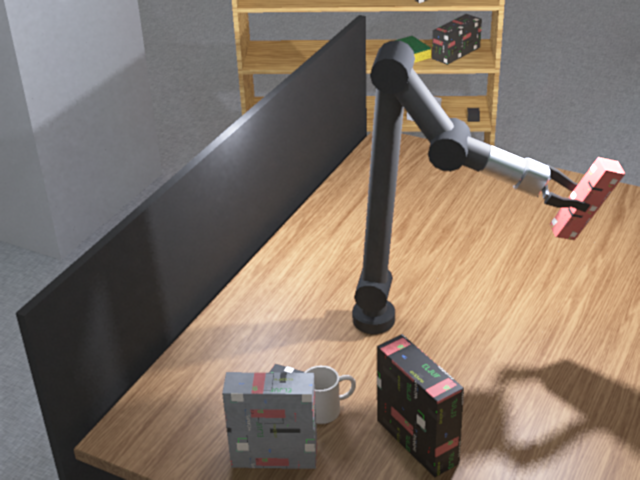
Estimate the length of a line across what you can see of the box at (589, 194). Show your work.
Physical size ≈ 18.5 cm
Opposite edges: (557, 237), (615, 161)
Size in pixels = sqrt((615 - 557)^2 + (237 - 161)^2) = 96 px
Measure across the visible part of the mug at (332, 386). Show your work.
Physical size ≈ 9.5 cm
Opposite edges: (328, 367), (338, 415)
Size in pixels = sqrt((338 - 328)^2 + (415 - 367)^2) = 49 px
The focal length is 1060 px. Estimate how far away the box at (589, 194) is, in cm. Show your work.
Depth = focal length * physical size / size in pixels = 1060 * 18.5 / 96 = 204.3 cm
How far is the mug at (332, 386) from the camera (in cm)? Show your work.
Depth = focal length * physical size / size in pixels = 1060 * 9.5 / 49 = 205.5 cm
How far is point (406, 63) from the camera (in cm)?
190.2
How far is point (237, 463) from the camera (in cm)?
196.5
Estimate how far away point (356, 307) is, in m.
2.286
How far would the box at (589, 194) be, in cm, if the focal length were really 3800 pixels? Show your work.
Depth = focal length * physical size / size in pixels = 3800 * 18.5 / 96 = 732.3 cm
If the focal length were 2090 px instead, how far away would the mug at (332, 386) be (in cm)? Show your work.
Depth = focal length * physical size / size in pixels = 2090 * 9.5 / 49 = 405.2 cm
